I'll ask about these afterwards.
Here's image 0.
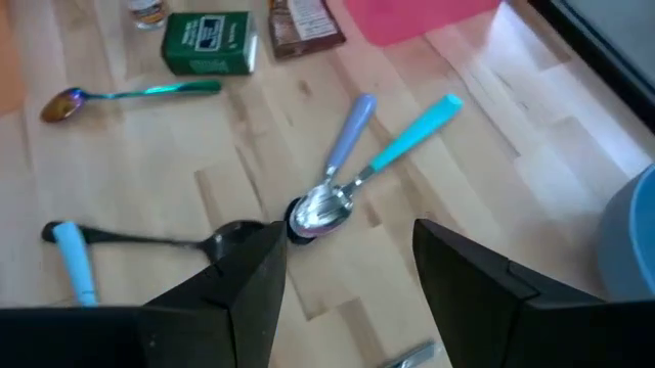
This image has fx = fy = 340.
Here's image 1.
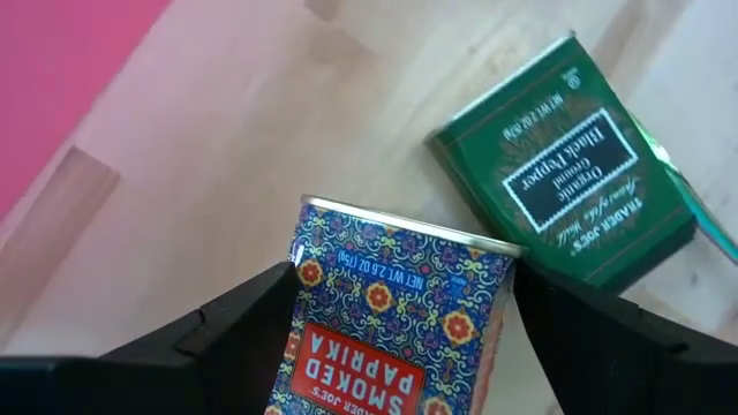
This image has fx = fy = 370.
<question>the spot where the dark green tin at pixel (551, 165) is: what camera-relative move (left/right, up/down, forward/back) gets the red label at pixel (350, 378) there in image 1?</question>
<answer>65 millimetres to the right; 60 millimetres up; 20 millimetres forward</answer>
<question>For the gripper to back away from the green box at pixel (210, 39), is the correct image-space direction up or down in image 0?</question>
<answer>down</answer>
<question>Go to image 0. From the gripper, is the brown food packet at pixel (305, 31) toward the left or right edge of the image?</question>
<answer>left</answer>
